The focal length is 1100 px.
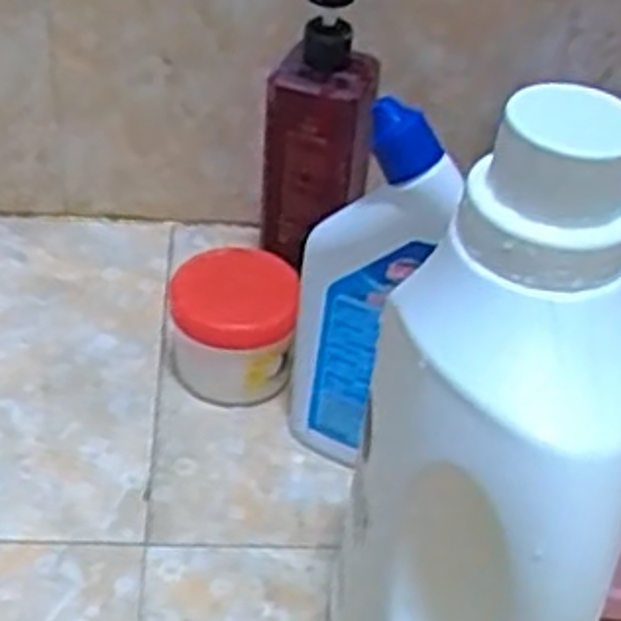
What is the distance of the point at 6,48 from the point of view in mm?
745

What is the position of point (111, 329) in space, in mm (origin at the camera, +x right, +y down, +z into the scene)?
(-134, 13, 741)

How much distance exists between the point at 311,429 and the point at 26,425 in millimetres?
174

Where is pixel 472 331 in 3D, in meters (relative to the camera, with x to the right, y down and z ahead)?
(0.059, 0.008, 0.399)

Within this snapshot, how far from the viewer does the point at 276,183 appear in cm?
73.8

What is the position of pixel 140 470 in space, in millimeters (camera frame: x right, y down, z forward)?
(-101, 95, 651)

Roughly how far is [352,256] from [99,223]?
0.301m

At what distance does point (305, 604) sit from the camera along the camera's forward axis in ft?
1.923

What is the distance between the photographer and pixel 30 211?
825 mm

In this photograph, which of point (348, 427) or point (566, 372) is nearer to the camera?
point (566, 372)

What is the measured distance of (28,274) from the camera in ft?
2.550

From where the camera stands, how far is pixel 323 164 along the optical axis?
716 millimetres

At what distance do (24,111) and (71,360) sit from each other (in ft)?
0.614

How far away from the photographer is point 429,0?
0.743m

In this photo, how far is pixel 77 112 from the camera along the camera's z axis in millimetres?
782

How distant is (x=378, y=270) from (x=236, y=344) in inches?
4.62

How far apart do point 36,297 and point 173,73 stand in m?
0.180

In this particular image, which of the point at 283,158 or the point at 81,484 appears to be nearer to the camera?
the point at 81,484

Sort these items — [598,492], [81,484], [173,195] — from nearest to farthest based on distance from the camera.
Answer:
1. [598,492]
2. [81,484]
3. [173,195]

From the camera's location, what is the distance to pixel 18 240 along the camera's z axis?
0.803 metres

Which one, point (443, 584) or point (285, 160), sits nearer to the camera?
point (443, 584)

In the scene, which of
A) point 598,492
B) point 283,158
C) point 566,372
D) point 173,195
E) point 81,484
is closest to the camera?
point 598,492

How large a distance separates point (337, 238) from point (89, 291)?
9.56 inches
